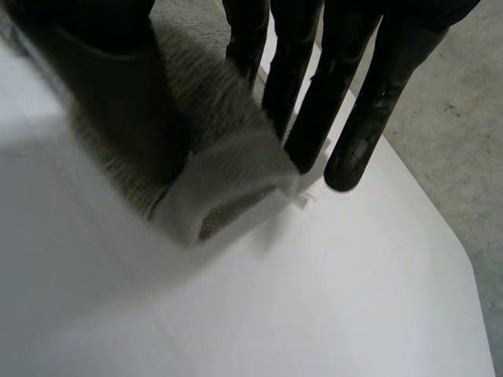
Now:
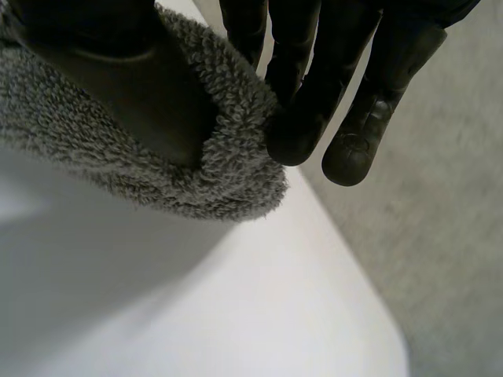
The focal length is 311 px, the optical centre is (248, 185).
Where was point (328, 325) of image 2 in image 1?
[388, 214]
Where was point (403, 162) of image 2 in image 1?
[468, 46]
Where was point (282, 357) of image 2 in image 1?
[342, 225]
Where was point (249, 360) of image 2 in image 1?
[305, 215]
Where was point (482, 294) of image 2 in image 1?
out of view
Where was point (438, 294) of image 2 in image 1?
out of view
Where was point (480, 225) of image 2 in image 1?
out of view
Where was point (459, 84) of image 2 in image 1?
out of view
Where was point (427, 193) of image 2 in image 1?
[499, 81]
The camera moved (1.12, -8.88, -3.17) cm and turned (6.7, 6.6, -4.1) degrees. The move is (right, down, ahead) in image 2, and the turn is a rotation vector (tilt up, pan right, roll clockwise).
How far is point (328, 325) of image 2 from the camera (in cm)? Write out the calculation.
In image 1: (388, 214)
Lens distortion: small
Without the rotation = (388, 214) rotated by (-6.7, -6.6, 4.1) degrees = (345, 258)
Shift in y = 258 - 325 = -67 px
Pixels from centre = 258 - 185 = 73 px
Depth = (focal length * move down - pixels from centre * move ahead) / shift = (311 * (-8.88) - 73 * (-3.17)) / (-67) = (-2761.68 - (-231.41)) / (-67) = -2530.27 / (-67) = 37.8 cm
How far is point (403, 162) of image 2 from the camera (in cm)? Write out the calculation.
In image 1: (468, 46)
Lens distortion: small
Without the rotation = (468, 46) rotated by (-6.7, -6.6, 4.1) degrees = (418, 108)
Shift in y = 108 - 162 = -54 px
Pixels from centre = 108 - 185 = -77 px
Depth = (focal length * move down - pixels from centre * move ahead) / shift = (311 * (-8.88) - (-77) * (-3.17)) / (-54) = (-2761.68 - 244.09) / (-54) = -3005.77 / (-54) = 55.7 cm
